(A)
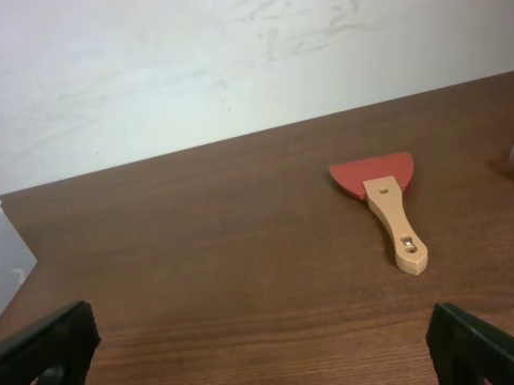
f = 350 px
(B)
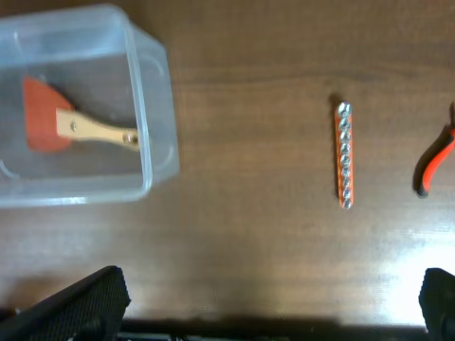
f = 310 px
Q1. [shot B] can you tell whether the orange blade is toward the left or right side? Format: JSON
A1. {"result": "left"}

